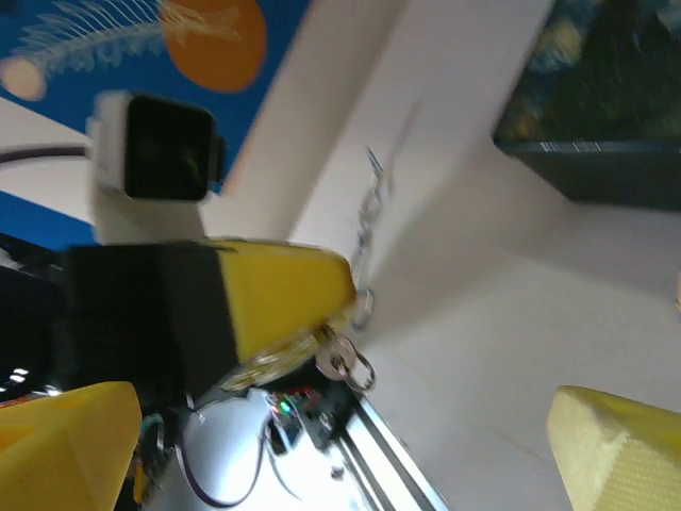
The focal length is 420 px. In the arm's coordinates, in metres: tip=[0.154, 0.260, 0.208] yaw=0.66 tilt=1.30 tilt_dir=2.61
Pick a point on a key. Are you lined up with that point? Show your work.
Key: pixel (338, 357)
Spot straight below the gripper: right of the image
Offset right in the image ≈ -0.030 m
Offset up in the image ≈ 0.027 m
Image right, in the arm's axes = (cos(yaw), sin(yaw)) = (cos(0.66), sin(0.66)) = (0.790, 0.613)
Image up, in the arm's axes = (-sin(yaw), cos(yaw)) = (-0.613, 0.790)
Move = offset right · image right + offset up · image up = -0.030 · (0.790, 0.613) + 0.027 · (-0.613, 0.790) = (-0.040, 0.003) m
Target = tip + move = (0.154, 0.260) + (-0.040, 0.003) = (0.114, 0.263) m
Distance to move = √((-0.040)² + 0.003²) = 0.040 m
Lined up (within 0.02 m)? 0.040 ≥ 0.02, so no
